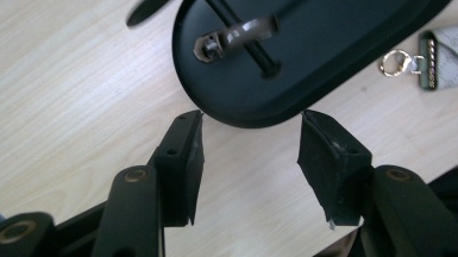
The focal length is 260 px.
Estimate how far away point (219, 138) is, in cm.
28.0
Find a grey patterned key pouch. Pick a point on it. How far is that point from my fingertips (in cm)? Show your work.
Where the fingertips would meet: at (249, 131), depth ~ 11.4 cm
Grey patterned key pouch: at (445, 64), depth ~ 25.7 cm
Forward = object depth - fingertip depth = 25.7 - 11.4 = 14.3 cm
Right of the fingertips ~ 21.0 cm
Down from the fingertips ~ -5.7 cm
Distance = sqrt(forward**2 + right**2 + down**2) = sqrt(14.3**2 + 21.0**2 + (-5.7)**2) = 26.0 cm
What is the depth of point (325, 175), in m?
0.082
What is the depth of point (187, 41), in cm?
25.2
